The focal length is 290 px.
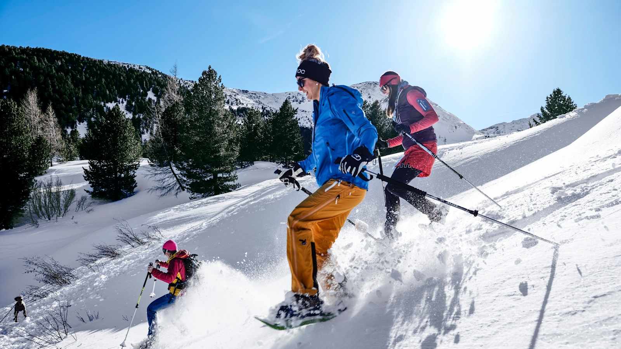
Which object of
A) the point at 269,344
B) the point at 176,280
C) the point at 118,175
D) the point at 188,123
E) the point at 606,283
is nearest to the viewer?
the point at 606,283

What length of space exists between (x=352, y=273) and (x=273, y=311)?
0.80 meters

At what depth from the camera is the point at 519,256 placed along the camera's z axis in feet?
6.61

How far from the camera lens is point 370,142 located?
2.42 m

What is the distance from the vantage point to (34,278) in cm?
1353

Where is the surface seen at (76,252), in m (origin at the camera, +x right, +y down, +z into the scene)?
(-10.76, 3.58, 13.30)

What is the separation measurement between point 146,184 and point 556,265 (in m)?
34.8

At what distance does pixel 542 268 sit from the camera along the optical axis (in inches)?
66.4

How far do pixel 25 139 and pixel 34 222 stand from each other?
6.83 meters

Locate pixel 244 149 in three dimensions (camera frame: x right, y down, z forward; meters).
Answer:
(-8.47, -3.21, 37.03)

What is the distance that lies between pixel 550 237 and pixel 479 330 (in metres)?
1.26

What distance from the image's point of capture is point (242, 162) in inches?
1448

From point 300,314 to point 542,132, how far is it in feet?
42.9

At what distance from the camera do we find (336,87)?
8.46 feet

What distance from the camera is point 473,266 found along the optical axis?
2148mm

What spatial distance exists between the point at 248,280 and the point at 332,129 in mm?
3298

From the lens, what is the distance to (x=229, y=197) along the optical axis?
45.6ft

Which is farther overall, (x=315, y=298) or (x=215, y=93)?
(x=215, y=93)

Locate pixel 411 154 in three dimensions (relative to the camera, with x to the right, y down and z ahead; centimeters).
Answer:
(147, -29, 422)

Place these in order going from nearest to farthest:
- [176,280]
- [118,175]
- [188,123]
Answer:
1. [176,280]
2. [188,123]
3. [118,175]

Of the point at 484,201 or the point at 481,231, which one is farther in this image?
the point at 484,201

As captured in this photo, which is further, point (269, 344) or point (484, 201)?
point (484, 201)

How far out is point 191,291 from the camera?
4.30m
